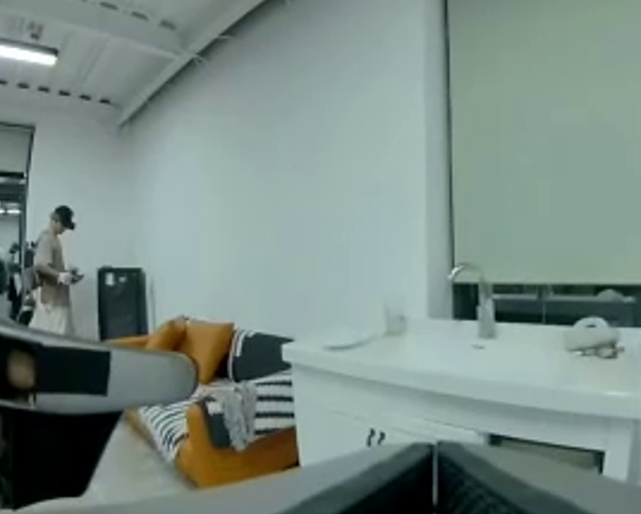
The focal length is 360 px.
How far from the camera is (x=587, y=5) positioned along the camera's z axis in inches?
37.87

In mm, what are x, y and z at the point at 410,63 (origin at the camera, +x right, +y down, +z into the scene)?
(333, -814, 1367)

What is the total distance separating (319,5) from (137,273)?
2725 mm

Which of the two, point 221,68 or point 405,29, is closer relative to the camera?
point 405,29

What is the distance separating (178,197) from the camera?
290.5cm

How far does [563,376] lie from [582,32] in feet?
4.209

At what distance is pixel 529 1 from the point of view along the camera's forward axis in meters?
1.131

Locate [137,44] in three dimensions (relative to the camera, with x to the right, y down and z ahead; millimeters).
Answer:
(-1430, -1519, 2488)

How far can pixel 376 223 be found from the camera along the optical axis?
1.487m

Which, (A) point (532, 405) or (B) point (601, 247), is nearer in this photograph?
(A) point (532, 405)

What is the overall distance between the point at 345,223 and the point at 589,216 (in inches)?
39.84

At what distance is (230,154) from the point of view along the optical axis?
2.330 metres

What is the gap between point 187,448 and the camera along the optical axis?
1315 millimetres

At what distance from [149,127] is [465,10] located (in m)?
3.154

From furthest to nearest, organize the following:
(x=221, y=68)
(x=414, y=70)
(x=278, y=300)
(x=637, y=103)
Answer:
1. (x=221, y=68)
2. (x=278, y=300)
3. (x=414, y=70)
4. (x=637, y=103)

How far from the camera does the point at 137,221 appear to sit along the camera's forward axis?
11.965ft

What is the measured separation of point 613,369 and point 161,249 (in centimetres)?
324.8

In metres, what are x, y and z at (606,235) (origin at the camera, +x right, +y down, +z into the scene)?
(0.966, -0.078, 0.972)

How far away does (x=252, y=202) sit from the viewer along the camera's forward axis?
213.7 centimetres

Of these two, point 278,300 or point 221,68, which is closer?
point 278,300

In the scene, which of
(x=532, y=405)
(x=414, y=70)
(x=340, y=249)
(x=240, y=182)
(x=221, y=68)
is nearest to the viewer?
(x=532, y=405)

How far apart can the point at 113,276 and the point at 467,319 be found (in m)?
3.019

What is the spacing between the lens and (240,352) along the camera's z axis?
2094mm
